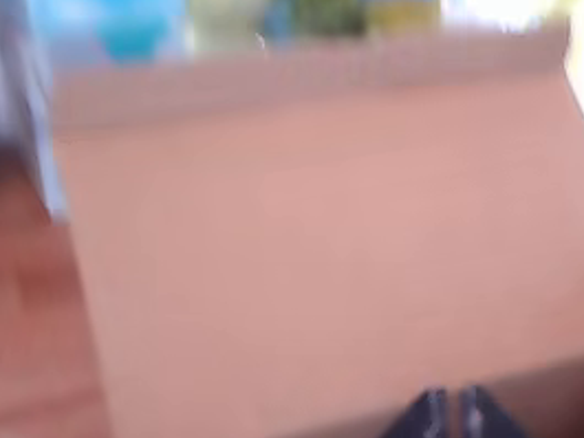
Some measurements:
3D dist pixel <76, 124> to pixel <131, 390>	4 inches
pixel <347, 181> vs pixel <40, 304> nearer camera	pixel <347, 181>
pixel <76, 124> depth (from camera)	16 inches
range to pixel <265, 302>	15 inches
pixel <120, 256> depth value	15 inches
est. distance pixel <347, 181> to pixel <514, 309>	3 inches
pixel <514, 309> z distance from camera	15 inches
